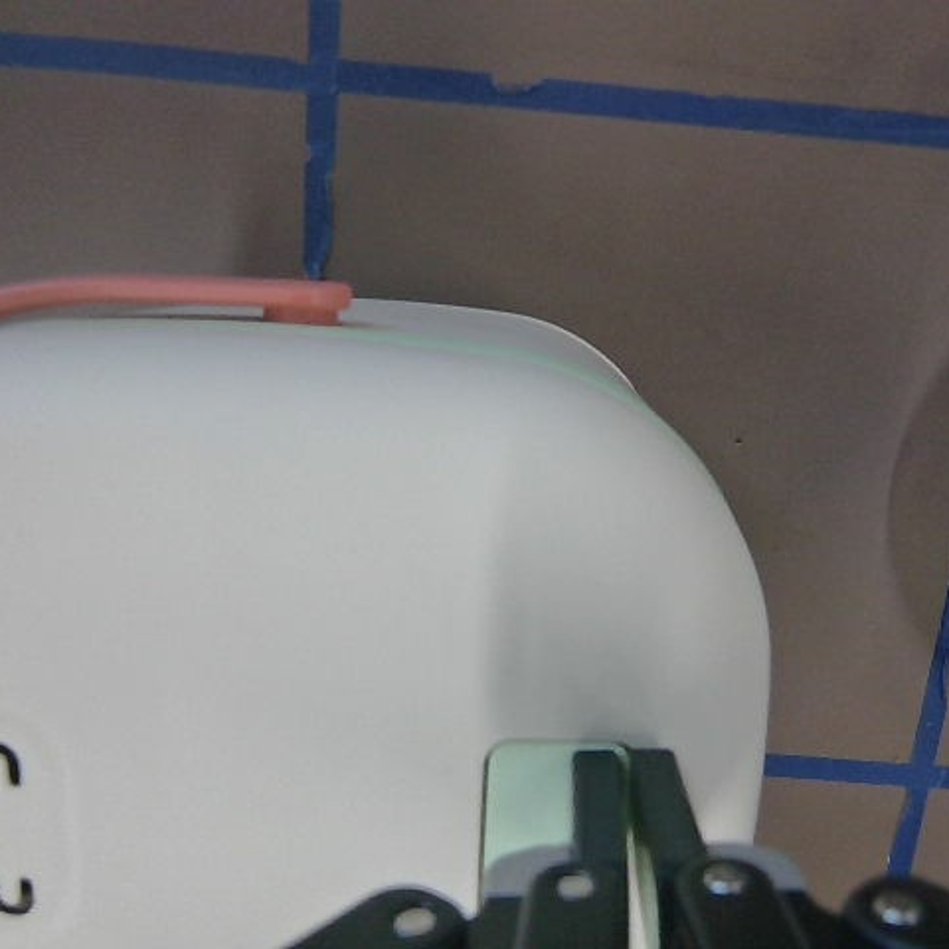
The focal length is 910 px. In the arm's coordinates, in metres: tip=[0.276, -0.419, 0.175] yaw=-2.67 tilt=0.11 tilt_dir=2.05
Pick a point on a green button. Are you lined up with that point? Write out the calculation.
Green button: pixel (530, 799)
Where the gripper would land: (585, 536)
Offset right in the picture ≈ -0.015 m
Offset up in the picture ≈ 0.003 m
Picture right, in the arm's axes = (cos(yaw), sin(yaw)) = (cos(-2.67), sin(-2.67)) = (-0.891, -0.454)
Picture up, in the arm's axes = (-sin(yaw), cos(yaw)) = (0.454, -0.891)
Move = offset right · picture right + offset up · picture up = -0.015 · (-0.891, -0.454) + 0.003 · (0.454, -0.891) = (0.015, 0.004) m
Target = tip + move = (0.276, -0.419) + (0.015, 0.004) = (0.291, -0.415) m
Length of the move = √(0.015² + 0.004²) = 0.016 m
Lined up (within 0.02 m)? 0.016 < 0.02, so yes
